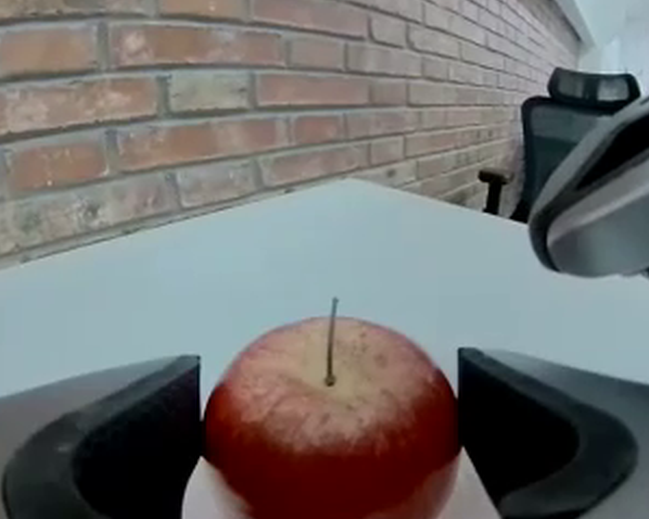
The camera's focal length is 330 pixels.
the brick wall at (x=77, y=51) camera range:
246 millimeters
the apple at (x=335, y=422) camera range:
83 millimeters
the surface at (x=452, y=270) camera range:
295 millimeters
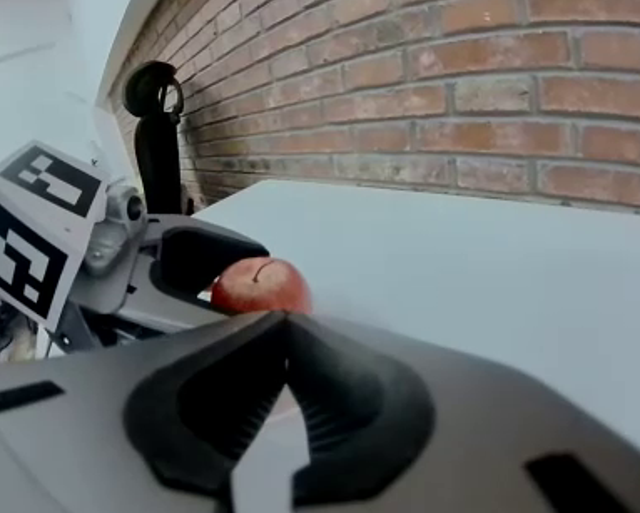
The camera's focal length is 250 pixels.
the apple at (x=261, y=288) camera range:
166 millimeters
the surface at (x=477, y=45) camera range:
237 millimeters
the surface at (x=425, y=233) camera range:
333 millimeters
